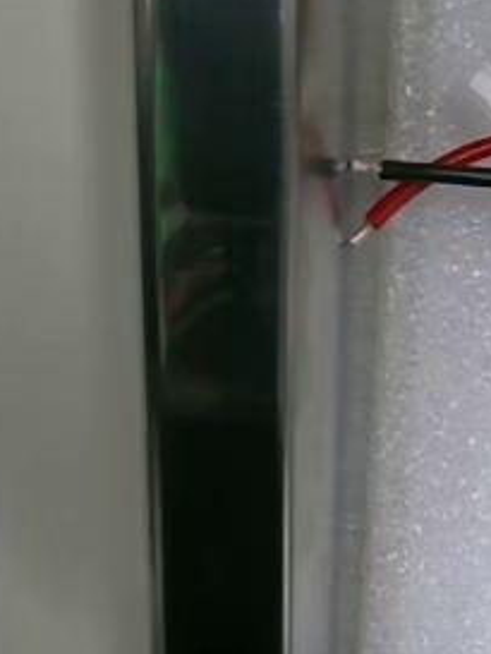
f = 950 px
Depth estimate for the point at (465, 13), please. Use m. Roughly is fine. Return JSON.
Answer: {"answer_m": 0.09}
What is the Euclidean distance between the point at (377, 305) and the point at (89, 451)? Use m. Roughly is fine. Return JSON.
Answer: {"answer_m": 0.04}
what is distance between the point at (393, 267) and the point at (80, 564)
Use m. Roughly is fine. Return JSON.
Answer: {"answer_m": 0.05}
